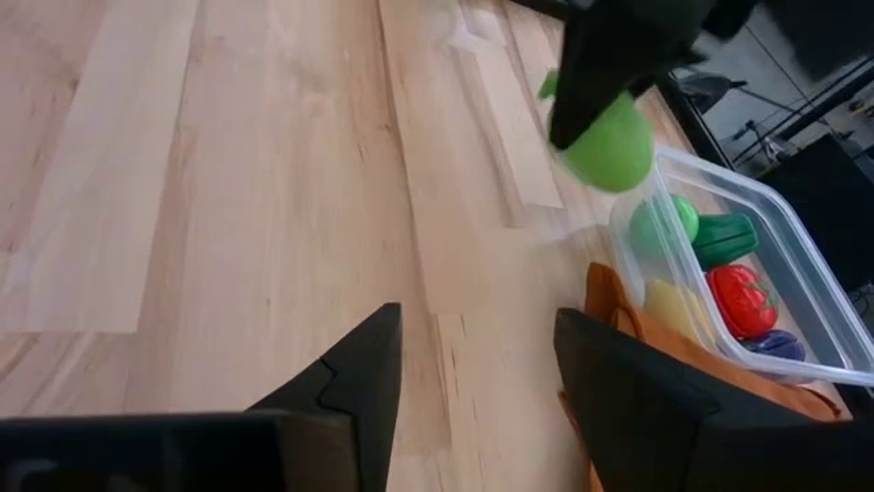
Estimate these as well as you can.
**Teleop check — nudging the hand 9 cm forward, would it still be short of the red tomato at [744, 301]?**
Yes

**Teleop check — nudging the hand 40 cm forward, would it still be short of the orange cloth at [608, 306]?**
No

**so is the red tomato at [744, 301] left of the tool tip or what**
No

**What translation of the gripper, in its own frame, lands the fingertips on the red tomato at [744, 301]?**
Right 21.3 cm, down 9.0 cm, forward 18.8 cm

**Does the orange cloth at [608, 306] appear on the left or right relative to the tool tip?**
right

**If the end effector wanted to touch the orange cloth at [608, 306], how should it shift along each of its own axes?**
Right 10.0 cm, down 7.6 cm, forward 15.5 cm

